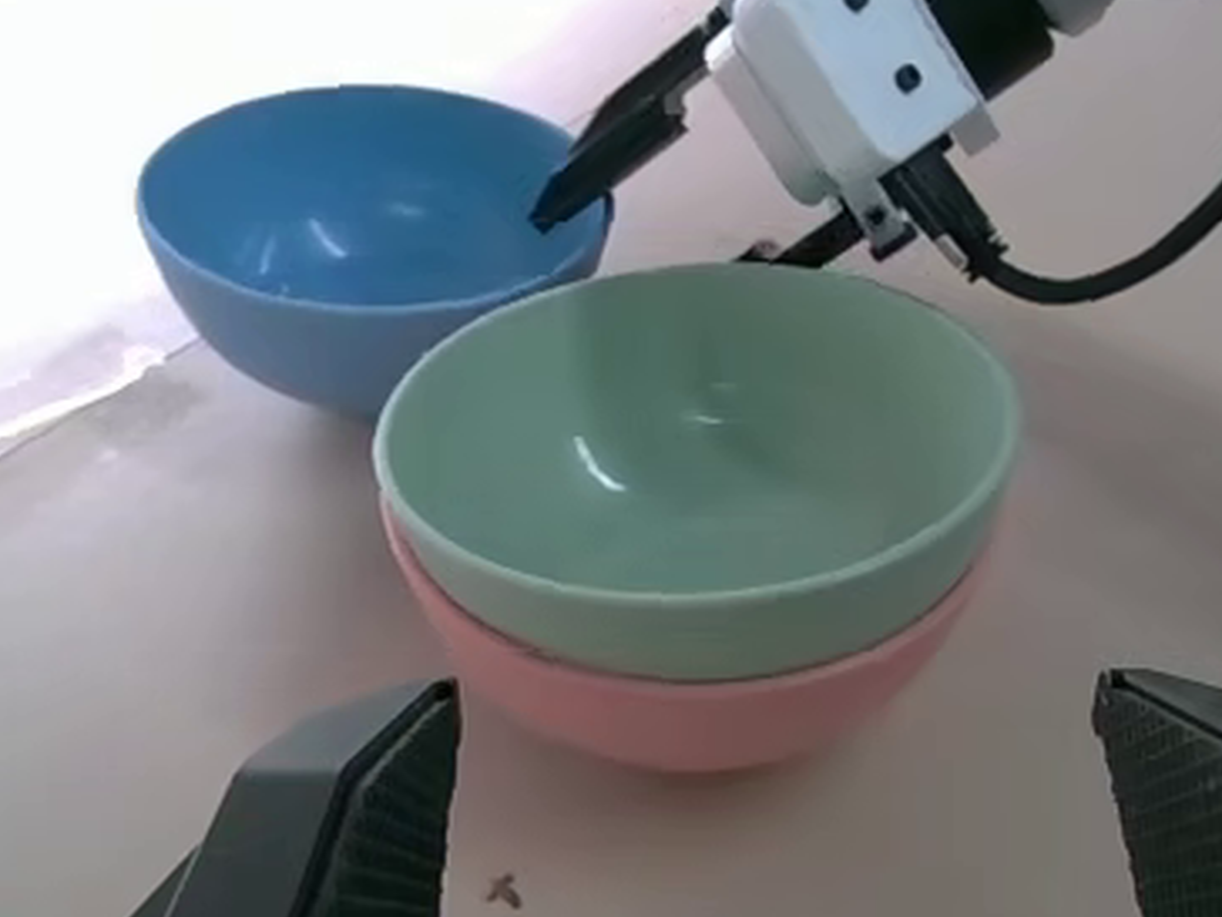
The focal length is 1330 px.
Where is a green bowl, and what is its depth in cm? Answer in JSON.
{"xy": [723, 471], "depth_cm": 33.8}
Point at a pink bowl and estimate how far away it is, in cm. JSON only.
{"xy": [619, 717], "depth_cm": 25.0}
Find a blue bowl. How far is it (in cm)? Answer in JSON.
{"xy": [330, 230], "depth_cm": 40.3}
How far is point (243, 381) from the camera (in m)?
0.394
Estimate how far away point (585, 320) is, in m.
0.327
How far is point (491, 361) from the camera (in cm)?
31.5
